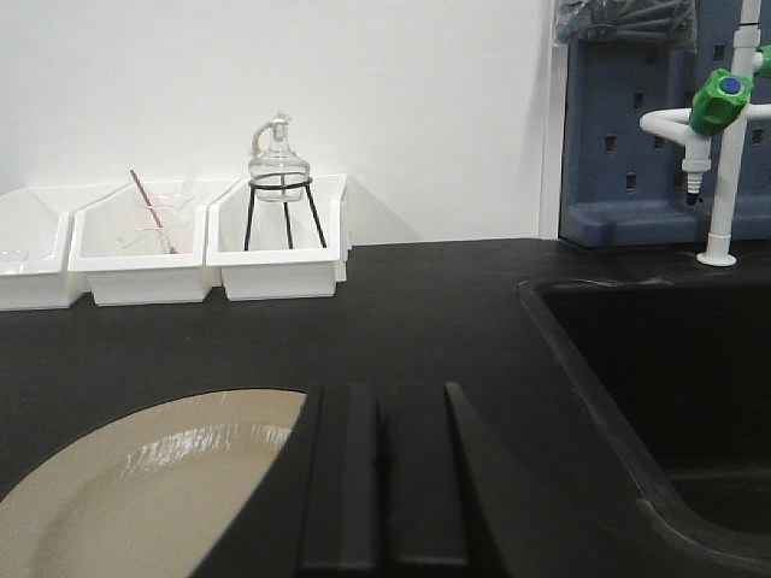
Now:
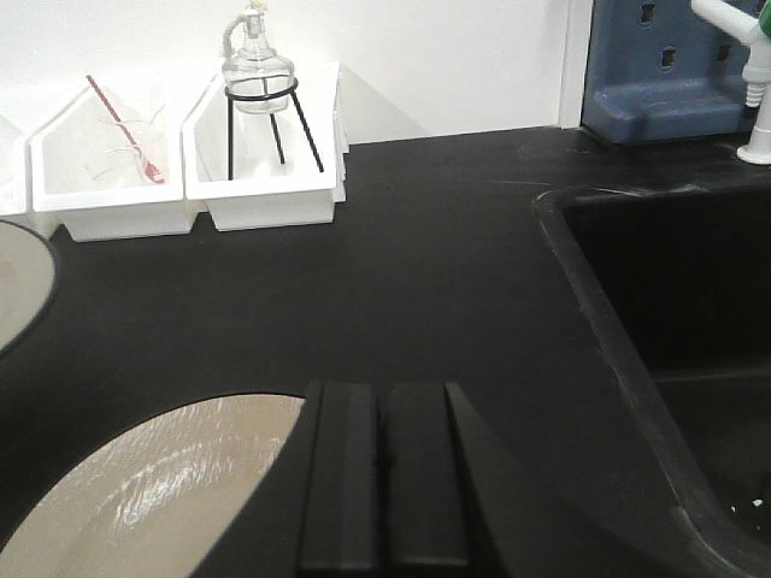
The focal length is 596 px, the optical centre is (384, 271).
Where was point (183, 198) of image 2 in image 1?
[202, 264]
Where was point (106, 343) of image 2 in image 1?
[117, 376]
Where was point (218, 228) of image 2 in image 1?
[229, 298]
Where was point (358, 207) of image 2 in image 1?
[356, 287]
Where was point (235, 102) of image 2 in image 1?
[257, 191]
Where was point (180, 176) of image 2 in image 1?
[201, 246]
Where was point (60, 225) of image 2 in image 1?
[87, 292]
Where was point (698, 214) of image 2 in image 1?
[665, 306]
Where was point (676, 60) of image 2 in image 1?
[638, 184]
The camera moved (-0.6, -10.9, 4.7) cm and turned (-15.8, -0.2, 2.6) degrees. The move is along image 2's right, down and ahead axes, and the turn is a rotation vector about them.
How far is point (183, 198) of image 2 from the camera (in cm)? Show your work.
In image 1: (202, 264)
Lens distortion: small
Corrected for the turn = (202, 264) rotated by (15.8, 0.2, -2.6) degrees = (193, 104)
Shift in y = 104 − 198 = -94 px
Pixels from centre = 104 − 271 = -167 px
Depth = (focal length × move down − pixels from centre × move ahead) ÷ shift = (596 × (-10.9) − (-167) × 4.7) ÷ (-94) = (-6496.4 − (-784.9)) ÷ (-94) = -5711.5 ÷ (-94) = 60.8 cm
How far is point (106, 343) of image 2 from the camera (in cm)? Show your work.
In image 1: (117, 376)
Lens distortion: small
Corrected for the turn = (117, 376) rotated by (15.8, 0.2, -2.6) degrees = (124, 222)
Shift in y = 222 − 343 = -121 px
Pixels from centre = 222 − 271 = -49 px
Depth = (focal length × move down − pixels from centre × move ahead) ÷ shift = (596 × (-10.9) − (-49) × 4.7) ÷ (-121) = (-6496.4 − (-230.3)) ÷ (-121) = -6266.1 ÷ (-121) = 51.8 cm
